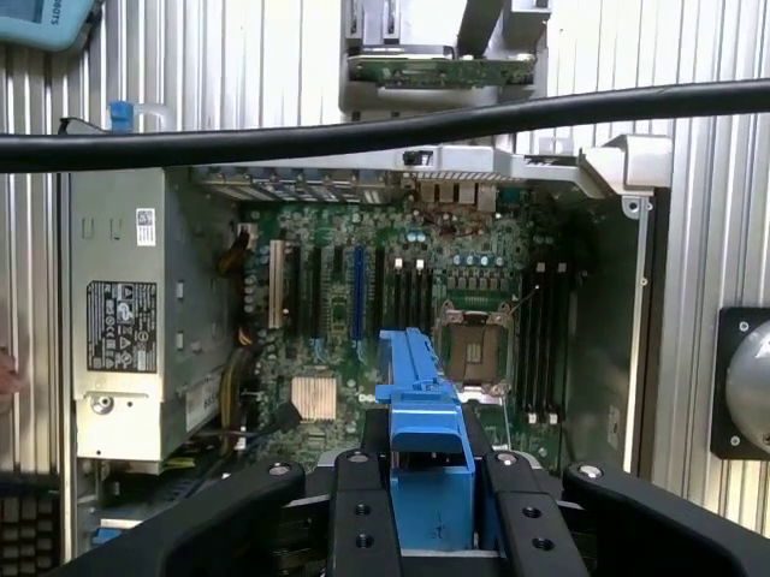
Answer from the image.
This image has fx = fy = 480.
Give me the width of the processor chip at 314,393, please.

about 0.044 metres

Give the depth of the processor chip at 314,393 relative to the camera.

about 0.476 metres

